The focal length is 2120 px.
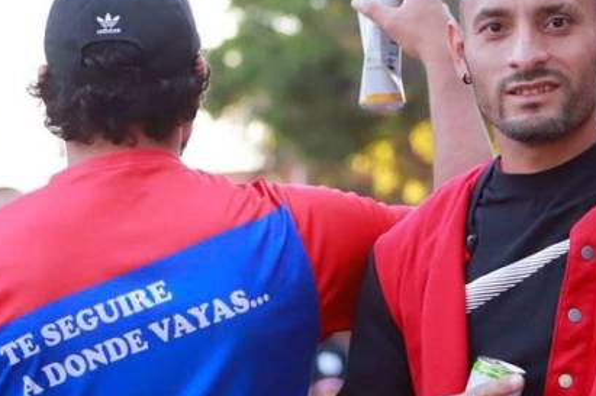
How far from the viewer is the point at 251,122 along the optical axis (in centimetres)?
5772

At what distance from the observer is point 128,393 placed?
3366mm

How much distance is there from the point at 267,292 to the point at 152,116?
0.36 meters

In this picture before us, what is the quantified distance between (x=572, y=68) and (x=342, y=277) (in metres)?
0.56

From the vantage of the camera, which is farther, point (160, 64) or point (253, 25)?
point (253, 25)

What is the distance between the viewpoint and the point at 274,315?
135 inches

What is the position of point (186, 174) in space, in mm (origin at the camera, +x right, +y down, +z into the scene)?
(-186, -39, 3536)

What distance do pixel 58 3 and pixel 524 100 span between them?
0.84 m

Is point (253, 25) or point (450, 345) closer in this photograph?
point (450, 345)

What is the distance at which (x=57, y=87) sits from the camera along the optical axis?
357cm

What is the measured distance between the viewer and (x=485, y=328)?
3.20 metres

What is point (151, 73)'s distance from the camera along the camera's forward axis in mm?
3542

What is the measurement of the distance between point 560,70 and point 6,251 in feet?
3.05

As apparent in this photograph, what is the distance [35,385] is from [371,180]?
53.9 meters

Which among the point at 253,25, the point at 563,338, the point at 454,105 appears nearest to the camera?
the point at 563,338

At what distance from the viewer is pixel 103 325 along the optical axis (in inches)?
133

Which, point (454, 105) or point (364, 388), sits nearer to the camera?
point (364, 388)

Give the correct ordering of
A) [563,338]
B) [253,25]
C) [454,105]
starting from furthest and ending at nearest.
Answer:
1. [253,25]
2. [454,105]
3. [563,338]

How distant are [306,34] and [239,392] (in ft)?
172

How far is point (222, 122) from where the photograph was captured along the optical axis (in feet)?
193

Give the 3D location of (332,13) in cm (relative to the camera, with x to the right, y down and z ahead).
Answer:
(90, -475, 5481)

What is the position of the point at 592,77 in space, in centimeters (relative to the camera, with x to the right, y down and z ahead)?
(46, -19, 328)

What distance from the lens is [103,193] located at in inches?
137
